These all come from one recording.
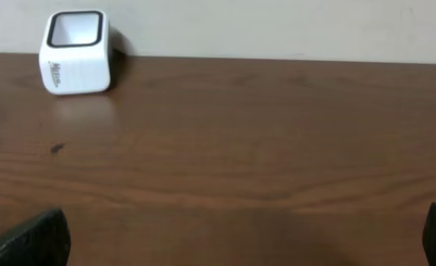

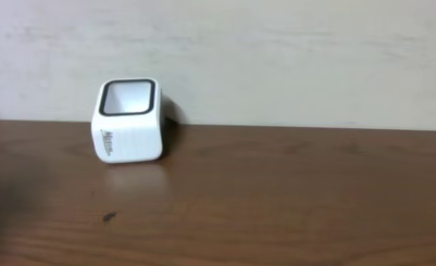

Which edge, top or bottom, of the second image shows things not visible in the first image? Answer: top
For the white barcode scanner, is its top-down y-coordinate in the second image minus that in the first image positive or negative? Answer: positive
